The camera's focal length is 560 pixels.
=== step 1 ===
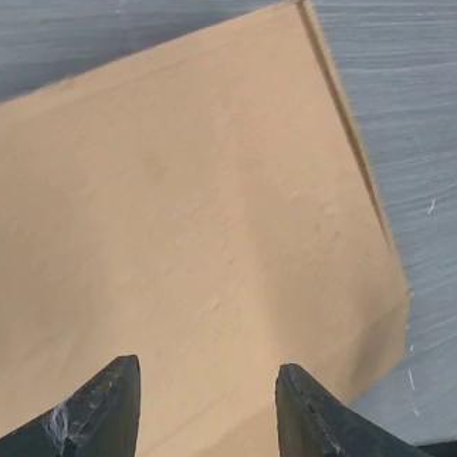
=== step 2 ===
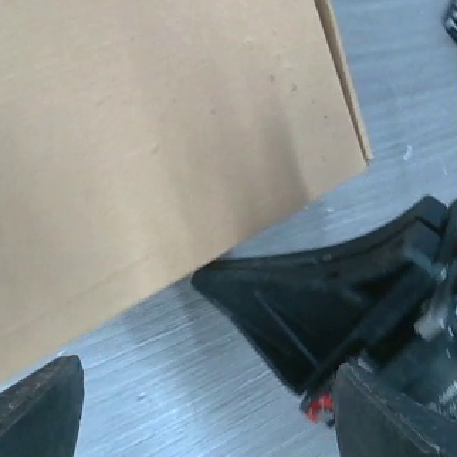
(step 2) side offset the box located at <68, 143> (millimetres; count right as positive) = -56
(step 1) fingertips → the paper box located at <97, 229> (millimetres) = 119
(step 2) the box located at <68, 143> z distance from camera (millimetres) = 227
